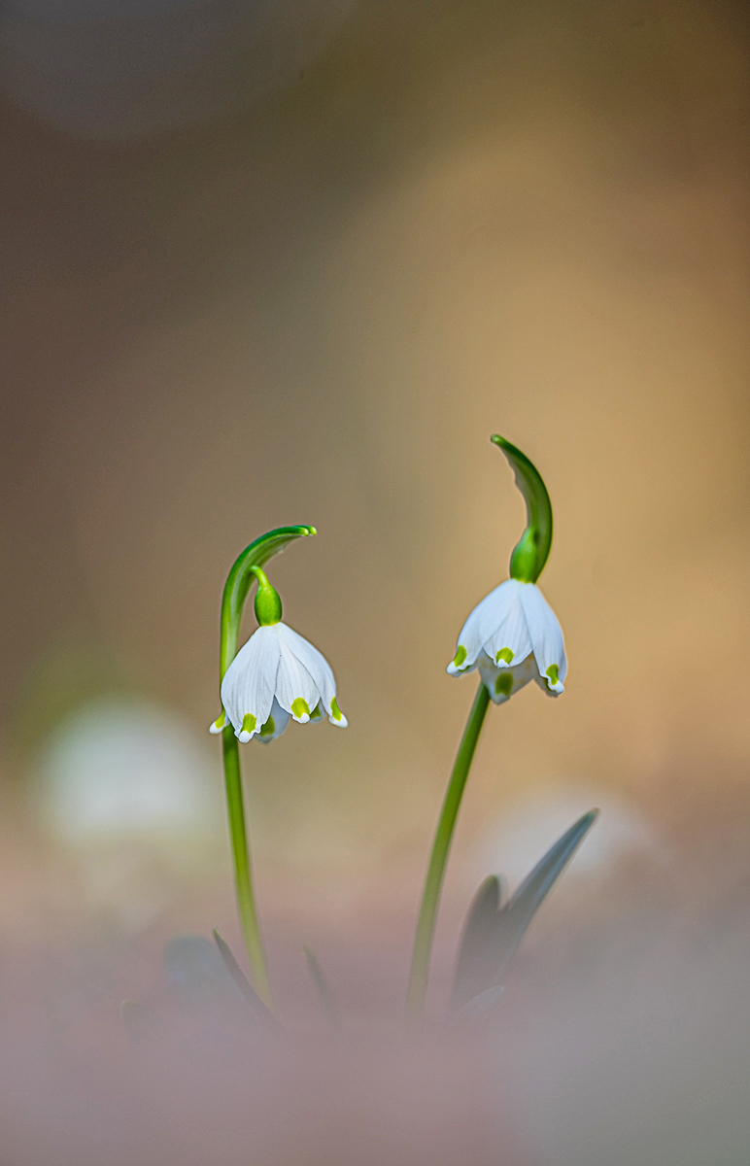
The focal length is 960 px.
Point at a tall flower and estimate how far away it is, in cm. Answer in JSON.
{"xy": [504, 671], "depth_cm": 18.2}
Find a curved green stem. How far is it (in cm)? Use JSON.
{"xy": [230, 742], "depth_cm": 18.6}
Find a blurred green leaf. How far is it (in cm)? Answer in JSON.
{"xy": [246, 986], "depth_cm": 18.5}
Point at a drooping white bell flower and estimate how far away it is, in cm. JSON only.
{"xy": [275, 678], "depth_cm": 17.6}
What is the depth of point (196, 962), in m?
0.191
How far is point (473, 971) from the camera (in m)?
0.193
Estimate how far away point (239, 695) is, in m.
0.176
